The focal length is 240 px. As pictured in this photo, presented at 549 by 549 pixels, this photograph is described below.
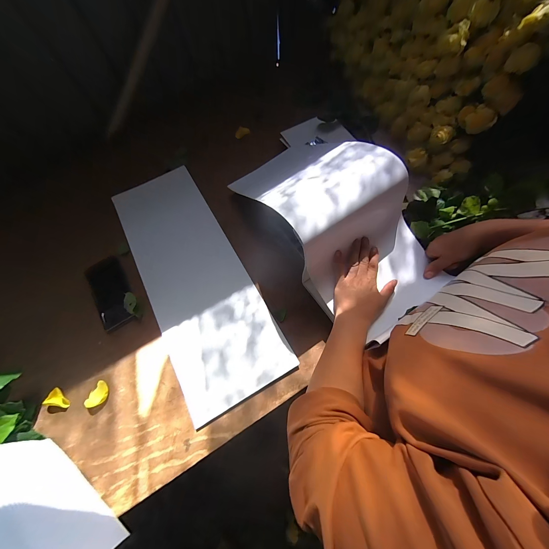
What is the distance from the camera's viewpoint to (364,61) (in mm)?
640

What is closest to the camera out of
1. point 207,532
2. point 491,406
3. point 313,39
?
point 491,406

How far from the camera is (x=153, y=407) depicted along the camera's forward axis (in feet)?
1.424

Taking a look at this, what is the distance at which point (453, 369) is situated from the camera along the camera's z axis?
171 mm

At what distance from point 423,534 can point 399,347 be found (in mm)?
130

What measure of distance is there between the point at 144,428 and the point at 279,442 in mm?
994

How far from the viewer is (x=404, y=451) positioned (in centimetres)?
16.9

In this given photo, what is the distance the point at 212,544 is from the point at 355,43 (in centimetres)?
179.6

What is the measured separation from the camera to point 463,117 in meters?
0.485

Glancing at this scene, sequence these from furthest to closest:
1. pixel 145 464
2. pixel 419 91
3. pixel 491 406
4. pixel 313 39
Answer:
pixel 313 39 > pixel 419 91 > pixel 145 464 > pixel 491 406

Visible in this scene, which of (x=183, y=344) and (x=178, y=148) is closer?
(x=183, y=344)

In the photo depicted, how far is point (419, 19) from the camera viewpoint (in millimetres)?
494

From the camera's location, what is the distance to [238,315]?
48.9 cm

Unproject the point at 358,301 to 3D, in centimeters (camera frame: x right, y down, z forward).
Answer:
(13.6, 4.4, 39.2)

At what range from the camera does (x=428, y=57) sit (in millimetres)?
504

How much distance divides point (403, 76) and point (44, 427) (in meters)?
1.021

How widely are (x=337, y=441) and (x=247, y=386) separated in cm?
25.9

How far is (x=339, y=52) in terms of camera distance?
76.8 cm

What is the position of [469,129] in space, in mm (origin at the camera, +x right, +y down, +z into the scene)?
(391, -292, 485)

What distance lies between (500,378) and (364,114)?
0.745m

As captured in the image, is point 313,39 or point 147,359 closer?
point 147,359

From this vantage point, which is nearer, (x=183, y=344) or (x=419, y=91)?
(x=183, y=344)

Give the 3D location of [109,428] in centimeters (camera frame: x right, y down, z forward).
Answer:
(-29.0, 27.1, 42.6)
